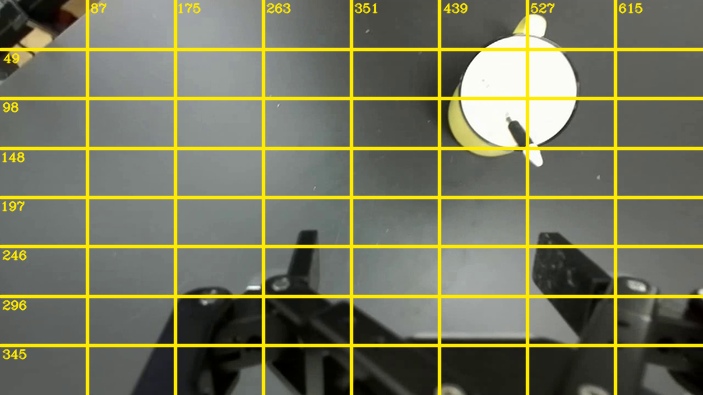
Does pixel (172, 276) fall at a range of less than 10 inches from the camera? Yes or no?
no

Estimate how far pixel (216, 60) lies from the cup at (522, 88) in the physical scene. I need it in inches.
~12.1 inches

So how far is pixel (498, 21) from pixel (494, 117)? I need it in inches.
~5.8 inches

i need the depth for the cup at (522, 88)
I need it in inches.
~13.1 inches

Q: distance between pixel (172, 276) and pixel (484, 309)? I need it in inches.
~12.9 inches

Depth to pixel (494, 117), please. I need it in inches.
~13.1 inches

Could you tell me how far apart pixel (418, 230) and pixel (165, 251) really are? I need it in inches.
~10.6 inches

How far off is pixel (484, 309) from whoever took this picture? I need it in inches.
~16.2 inches

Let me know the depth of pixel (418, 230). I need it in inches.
~16.4 inches

